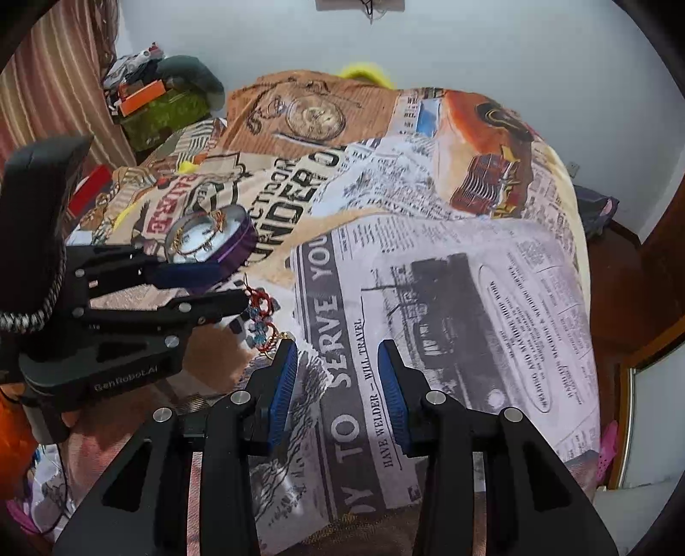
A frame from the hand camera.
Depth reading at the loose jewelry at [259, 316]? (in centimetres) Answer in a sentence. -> In this image, the depth of the loose jewelry at [259, 316] is roughly 17.6 cm.
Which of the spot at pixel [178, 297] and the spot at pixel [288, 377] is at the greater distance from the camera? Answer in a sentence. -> Depth comparison of the spot at pixel [178, 297] and the spot at pixel [288, 377]: the farther is the spot at pixel [178, 297].
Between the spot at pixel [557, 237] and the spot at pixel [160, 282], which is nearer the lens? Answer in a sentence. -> Looking at the spot at pixel [160, 282] and the spot at pixel [557, 237], what sits nearer the lens is the spot at pixel [160, 282].
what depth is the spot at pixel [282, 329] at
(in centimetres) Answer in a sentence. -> The image puts the spot at pixel [282, 329] at a depth of 17.2 cm.
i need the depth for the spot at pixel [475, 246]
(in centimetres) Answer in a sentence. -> The image puts the spot at pixel [475, 246] at a depth of 21.3 cm.
